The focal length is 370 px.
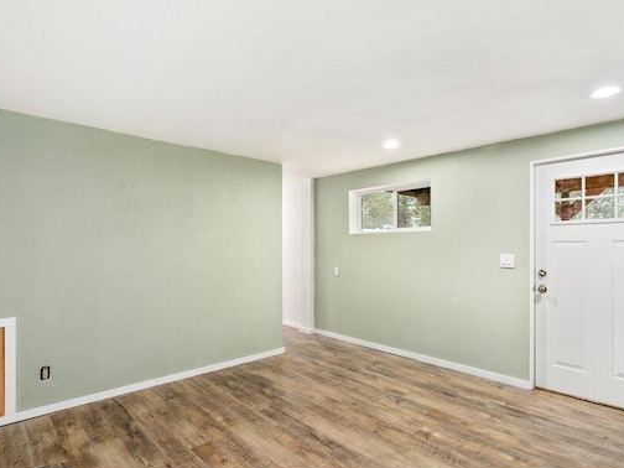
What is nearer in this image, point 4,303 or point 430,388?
point 4,303

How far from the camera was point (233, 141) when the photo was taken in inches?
144

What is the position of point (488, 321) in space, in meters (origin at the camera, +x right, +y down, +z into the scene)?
(1.79, 0.89, 3.79)

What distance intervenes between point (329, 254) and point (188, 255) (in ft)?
7.41

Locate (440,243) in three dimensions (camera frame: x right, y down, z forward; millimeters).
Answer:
(1435, 109, 4192)

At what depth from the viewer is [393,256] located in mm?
4629

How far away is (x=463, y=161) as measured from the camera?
158 inches

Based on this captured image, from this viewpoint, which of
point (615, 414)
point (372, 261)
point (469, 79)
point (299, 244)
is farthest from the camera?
point (299, 244)

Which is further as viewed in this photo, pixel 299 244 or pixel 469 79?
pixel 299 244

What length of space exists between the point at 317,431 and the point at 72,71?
9.31 ft

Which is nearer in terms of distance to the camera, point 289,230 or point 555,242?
point 555,242

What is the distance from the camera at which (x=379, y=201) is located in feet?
16.4

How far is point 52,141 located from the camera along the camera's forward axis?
2.97m

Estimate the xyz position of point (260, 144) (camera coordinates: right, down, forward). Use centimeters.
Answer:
(-52, -90, 374)

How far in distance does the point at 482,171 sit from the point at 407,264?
132cm

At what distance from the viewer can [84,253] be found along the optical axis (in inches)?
122

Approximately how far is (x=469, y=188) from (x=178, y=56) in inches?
123

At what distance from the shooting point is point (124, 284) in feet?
10.9

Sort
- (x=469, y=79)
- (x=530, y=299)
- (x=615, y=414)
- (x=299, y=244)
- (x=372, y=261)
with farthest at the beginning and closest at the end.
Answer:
(x=299, y=244), (x=372, y=261), (x=530, y=299), (x=615, y=414), (x=469, y=79)

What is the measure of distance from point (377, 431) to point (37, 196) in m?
3.18

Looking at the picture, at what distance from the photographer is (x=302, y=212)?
227 inches

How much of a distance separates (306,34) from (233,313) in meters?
3.10

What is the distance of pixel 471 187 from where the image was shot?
3.95 metres
